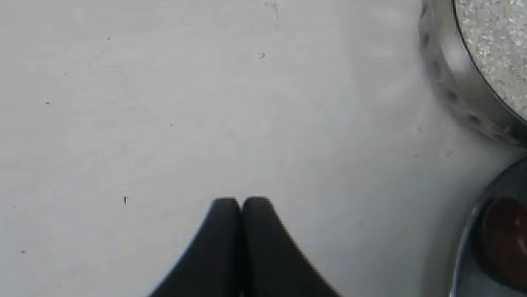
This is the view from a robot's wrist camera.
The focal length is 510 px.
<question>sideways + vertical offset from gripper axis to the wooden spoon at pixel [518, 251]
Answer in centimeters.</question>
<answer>right: 15.4cm, down: 10.5cm</answer>
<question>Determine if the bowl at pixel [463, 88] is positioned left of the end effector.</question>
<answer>no</answer>
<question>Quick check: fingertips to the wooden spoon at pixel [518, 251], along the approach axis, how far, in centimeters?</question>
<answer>13.6cm</answer>
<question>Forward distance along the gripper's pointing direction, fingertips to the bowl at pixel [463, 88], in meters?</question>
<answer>0.153m</answer>
